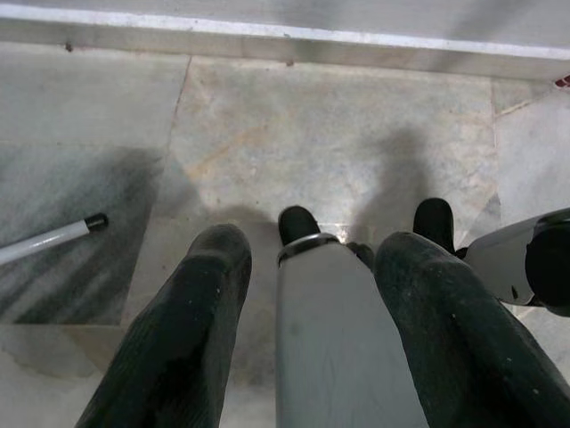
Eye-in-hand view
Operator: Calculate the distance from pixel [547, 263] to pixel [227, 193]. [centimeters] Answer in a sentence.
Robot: The distance separating pixel [547, 263] and pixel [227, 193] is roughly 48.0 centimeters.
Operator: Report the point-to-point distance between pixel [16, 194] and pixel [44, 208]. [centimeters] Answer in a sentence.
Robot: The vector from pixel [16, 194] to pixel [44, 208] has a length of 5.5 centimeters.
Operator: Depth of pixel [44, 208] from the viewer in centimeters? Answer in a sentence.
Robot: The depth of pixel [44, 208] is 63.7 centimeters.
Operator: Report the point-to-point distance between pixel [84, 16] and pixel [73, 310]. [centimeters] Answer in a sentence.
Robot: The Euclidean distance from pixel [84, 16] to pixel [73, 310] measures 48.4 centimeters.
